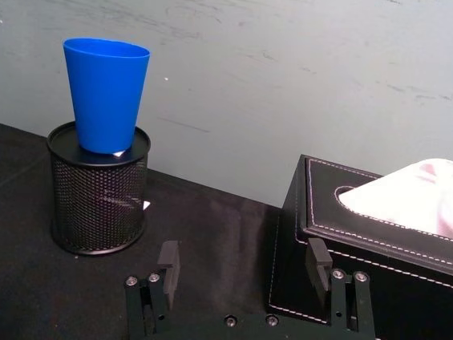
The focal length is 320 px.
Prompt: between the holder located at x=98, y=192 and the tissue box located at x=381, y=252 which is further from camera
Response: holder

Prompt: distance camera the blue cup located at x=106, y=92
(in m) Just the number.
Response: 0.227

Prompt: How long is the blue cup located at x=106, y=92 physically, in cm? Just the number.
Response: 9.4

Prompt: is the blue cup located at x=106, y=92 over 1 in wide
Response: yes

